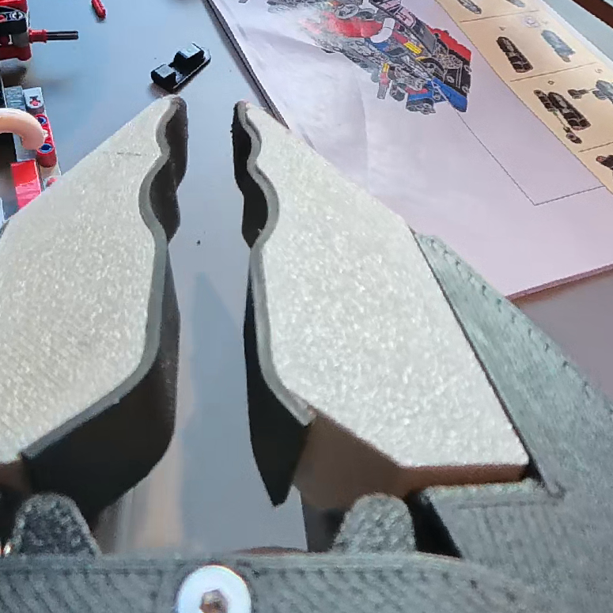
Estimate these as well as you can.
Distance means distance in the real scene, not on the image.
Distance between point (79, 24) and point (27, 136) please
14.7 cm

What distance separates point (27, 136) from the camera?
19.1 cm

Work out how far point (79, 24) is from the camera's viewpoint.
30.1 cm

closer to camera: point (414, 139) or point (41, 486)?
Point (41, 486)

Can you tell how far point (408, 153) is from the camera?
29.0 cm

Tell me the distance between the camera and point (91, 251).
8.8 cm

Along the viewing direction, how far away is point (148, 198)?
9.8 cm

